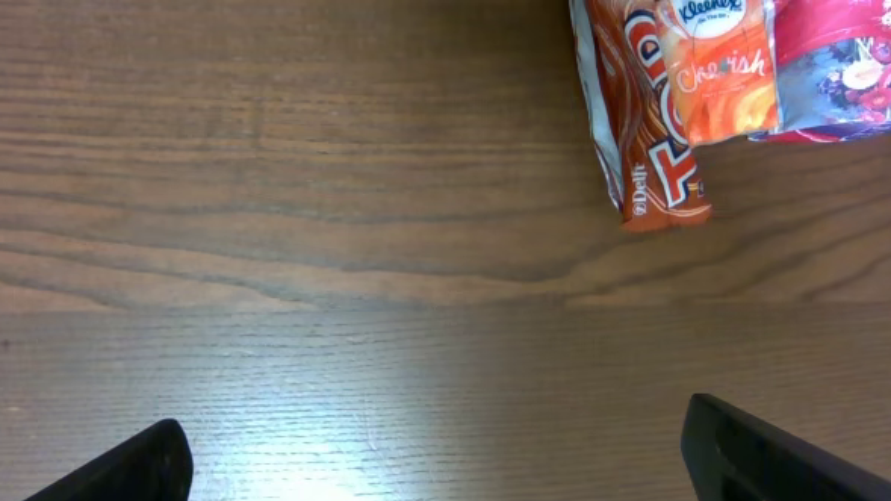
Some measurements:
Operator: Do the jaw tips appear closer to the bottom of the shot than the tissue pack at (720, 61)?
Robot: yes
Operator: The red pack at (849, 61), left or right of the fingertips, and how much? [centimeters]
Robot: right: 19.1 cm
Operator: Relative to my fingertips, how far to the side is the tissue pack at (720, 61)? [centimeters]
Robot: right: 14.5 cm
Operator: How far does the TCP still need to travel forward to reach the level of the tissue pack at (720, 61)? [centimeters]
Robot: 18.7 cm
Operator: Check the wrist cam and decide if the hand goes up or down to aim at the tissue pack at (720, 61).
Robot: up
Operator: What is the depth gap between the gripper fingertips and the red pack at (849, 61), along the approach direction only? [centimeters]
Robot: 16.7 cm
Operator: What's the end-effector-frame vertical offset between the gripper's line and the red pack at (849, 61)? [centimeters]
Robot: up: 6.6 cm
